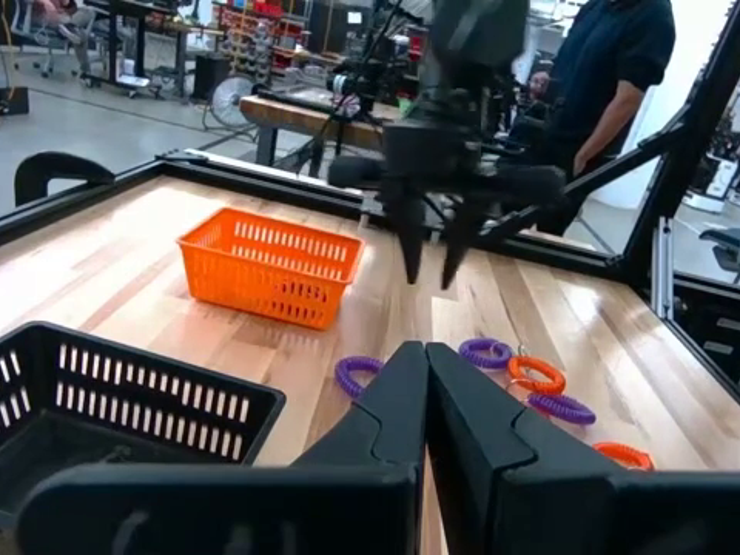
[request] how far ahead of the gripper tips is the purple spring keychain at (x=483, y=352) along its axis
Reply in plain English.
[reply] The along-axis distance from the fingertips to the purple spring keychain at (x=483, y=352) works out to 33.3 cm.
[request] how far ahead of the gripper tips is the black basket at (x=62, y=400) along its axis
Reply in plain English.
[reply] The along-axis distance from the fingertips to the black basket at (x=62, y=400) works out to 15.4 cm.
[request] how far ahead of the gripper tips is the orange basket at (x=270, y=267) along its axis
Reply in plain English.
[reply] The along-axis distance from the fingertips to the orange basket at (x=270, y=267) works out to 30.0 cm.
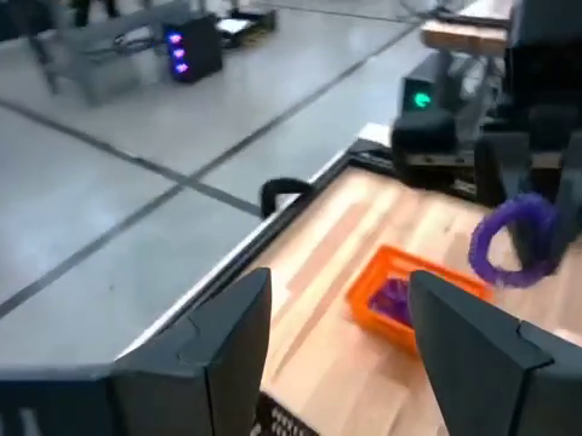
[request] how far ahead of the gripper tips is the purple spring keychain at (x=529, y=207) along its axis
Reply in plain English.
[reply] The along-axis distance from the fingertips to the purple spring keychain at (x=529, y=207) works out to 8.3 cm.
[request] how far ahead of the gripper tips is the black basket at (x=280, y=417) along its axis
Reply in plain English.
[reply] The along-axis distance from the fingertips to the black basket at (x=280, y=417) works out to 19.9 cm.
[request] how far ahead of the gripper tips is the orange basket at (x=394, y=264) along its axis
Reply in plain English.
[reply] The along-axis distance from the fingertips to the orange basket at (x=394, y=264) works out to 39.6 cm.
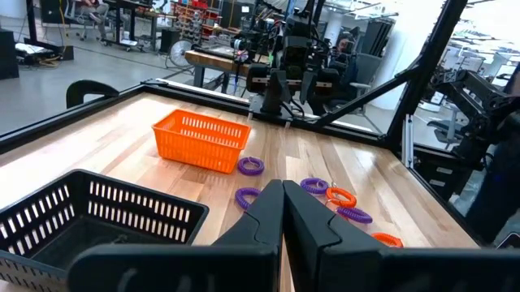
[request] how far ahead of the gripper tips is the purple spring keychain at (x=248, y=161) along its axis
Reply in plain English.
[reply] The along-axis distance from the fingertips to the purple spring keychain at (x=248, y=161) works out to 37.2 cm.
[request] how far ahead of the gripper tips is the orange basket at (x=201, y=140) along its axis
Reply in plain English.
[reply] The along-axis distance from the fingertips to the orange basket at (x=201, y=140) works out to 30.0 cm.
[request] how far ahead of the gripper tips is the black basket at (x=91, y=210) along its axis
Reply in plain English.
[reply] The along-axis distance from the fingertips to the black basket at (x=91, y=210) works out to 15.4 cm.
